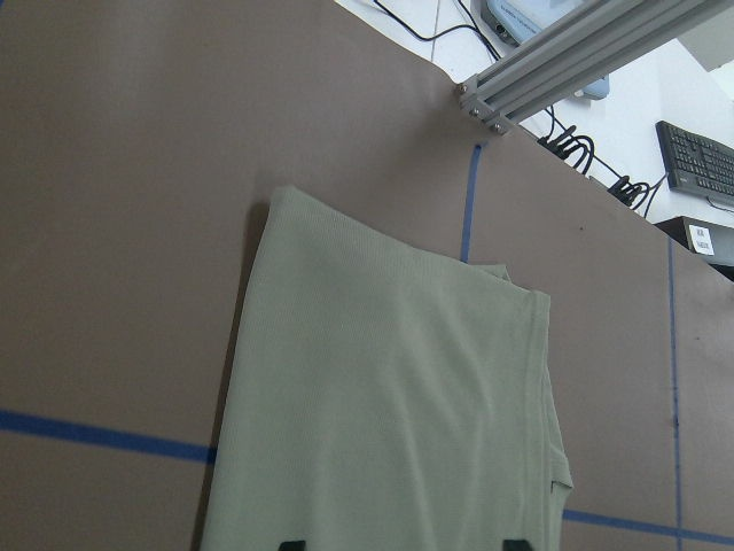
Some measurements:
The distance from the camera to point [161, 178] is 13.6 in.
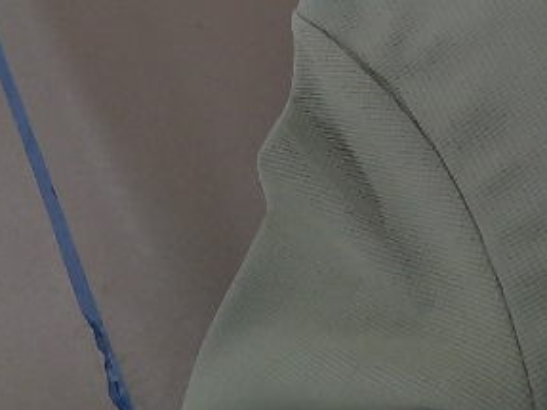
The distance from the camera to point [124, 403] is 16.4 in.
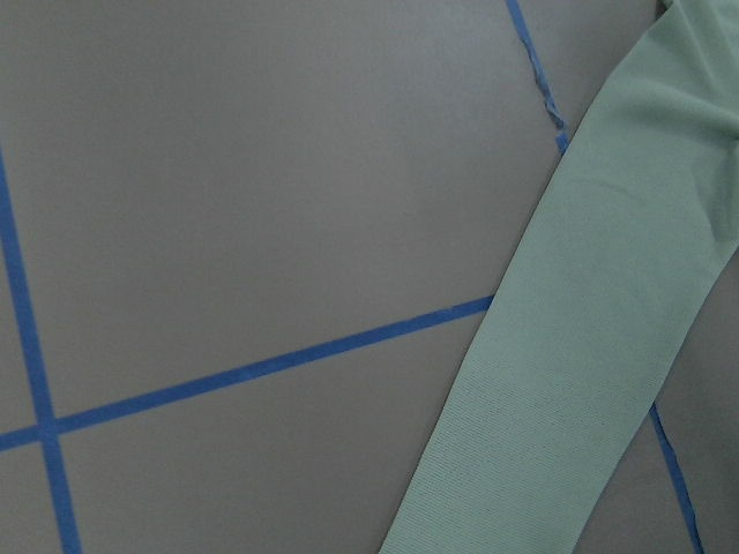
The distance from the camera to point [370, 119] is 15.5 in.
